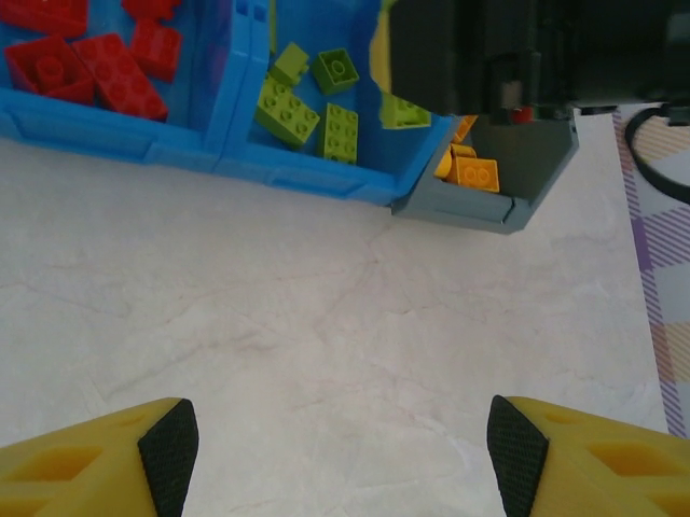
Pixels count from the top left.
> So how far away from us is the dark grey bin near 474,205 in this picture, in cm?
Approximately 38.4 cm.
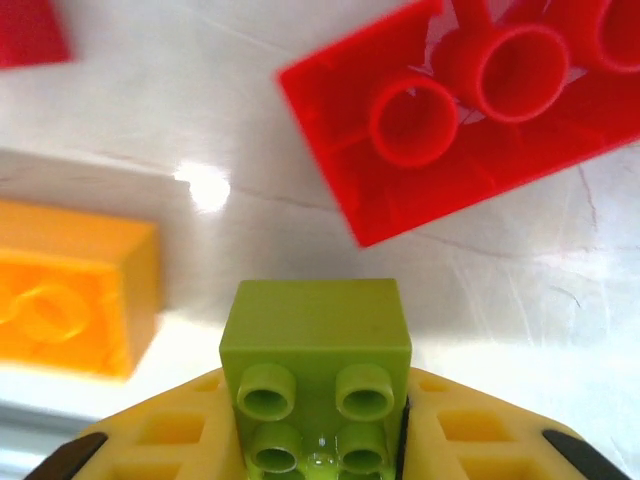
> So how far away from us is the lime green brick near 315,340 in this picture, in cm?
Approximately 6.8 cm.
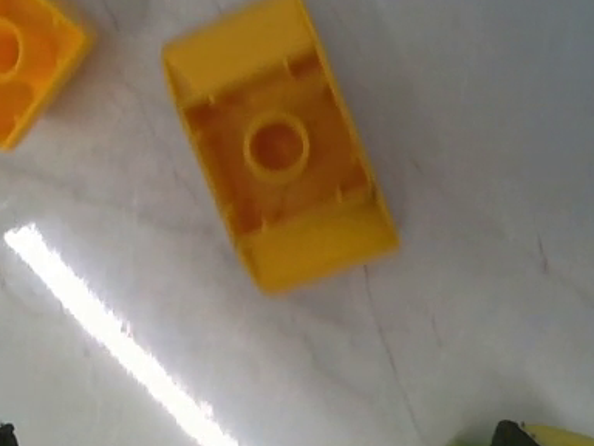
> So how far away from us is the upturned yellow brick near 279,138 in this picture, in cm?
Approximately 12.3 cm.
